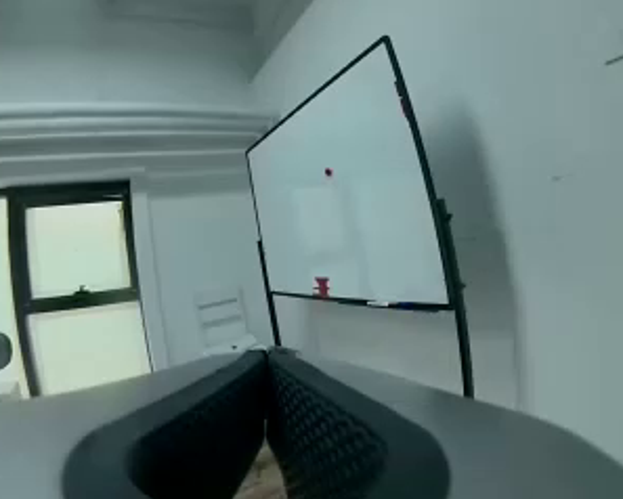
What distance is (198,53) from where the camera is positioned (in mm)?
2277

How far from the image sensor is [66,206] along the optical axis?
6.671 feet

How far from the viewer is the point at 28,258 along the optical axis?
6.115 ft

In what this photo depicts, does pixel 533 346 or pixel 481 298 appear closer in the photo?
pixel 533 346

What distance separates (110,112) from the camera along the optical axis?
1.54 m

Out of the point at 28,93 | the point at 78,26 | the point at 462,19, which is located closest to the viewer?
the point at 462,19

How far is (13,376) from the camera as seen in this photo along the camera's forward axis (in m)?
1.74

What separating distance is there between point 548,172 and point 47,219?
298.9 centimetres

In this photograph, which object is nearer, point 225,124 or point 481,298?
point 481,298

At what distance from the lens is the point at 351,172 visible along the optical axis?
1211 millimetres

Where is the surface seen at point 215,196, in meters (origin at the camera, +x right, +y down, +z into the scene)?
(-0.767, -0.414, 2.423)

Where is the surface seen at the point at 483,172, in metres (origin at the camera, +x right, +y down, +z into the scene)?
(0.647, -0.264, 1.105)

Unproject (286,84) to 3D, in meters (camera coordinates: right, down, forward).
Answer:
(-0.161, -1.162, 2.046)

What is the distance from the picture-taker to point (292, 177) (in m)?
1.56

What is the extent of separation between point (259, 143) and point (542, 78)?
4.760 feet

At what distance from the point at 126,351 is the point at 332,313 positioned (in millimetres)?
1598

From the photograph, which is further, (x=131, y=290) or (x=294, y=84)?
(x=131, y=290)

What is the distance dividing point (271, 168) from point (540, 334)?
145.7cm

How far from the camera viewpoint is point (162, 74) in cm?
209.8

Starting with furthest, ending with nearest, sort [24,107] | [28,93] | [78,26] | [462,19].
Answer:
1. [78,26]
2. [28,93]
3. [24,107]
4. [462,19]

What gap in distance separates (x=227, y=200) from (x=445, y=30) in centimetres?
194.6

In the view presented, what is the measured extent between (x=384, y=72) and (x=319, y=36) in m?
0.98

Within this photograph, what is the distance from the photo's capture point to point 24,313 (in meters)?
1.82
